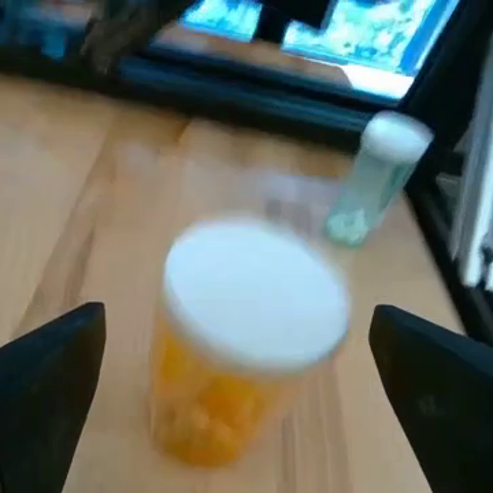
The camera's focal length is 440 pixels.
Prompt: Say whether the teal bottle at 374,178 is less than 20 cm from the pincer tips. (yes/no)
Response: Yes.

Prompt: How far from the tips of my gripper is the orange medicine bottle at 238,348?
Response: 1.7 cm from the fingertips.

